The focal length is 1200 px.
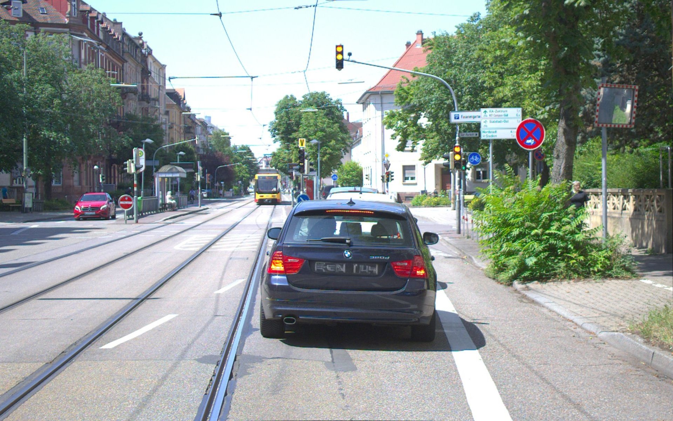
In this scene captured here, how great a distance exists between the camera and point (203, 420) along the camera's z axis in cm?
803

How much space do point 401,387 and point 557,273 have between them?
1129 cm

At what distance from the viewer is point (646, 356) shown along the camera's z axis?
38.0ft

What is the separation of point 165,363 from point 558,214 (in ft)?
38.1

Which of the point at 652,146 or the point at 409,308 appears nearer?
the point at 409,308

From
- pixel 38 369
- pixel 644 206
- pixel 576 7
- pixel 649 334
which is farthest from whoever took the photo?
pixel 644 206

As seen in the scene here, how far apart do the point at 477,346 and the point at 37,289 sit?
8.74 meters

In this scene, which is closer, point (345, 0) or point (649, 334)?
point (649, 334)

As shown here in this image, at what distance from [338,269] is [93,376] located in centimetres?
261

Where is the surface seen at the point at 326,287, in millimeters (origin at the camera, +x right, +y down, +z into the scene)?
(-69, 755, 11309)

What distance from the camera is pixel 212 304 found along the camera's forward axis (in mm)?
16038

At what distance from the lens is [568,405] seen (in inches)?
353

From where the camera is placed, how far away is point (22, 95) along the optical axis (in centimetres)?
6886

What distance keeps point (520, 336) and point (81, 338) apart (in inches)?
189

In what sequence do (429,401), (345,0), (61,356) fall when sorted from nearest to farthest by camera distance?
(429,401)
(61,356)
(345,0)

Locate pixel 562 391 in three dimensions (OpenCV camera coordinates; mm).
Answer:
(1798, 1453, 9476)

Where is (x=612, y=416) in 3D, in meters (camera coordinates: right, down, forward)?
(1.98, 1.48, 8.55)

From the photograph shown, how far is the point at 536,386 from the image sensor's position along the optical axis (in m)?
9.76

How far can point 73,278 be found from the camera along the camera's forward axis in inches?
818

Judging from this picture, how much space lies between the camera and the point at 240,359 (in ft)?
36.9

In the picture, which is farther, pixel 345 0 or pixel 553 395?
pixel 345 0

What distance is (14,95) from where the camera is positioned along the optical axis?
225 feet

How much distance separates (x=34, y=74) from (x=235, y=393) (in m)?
66.3
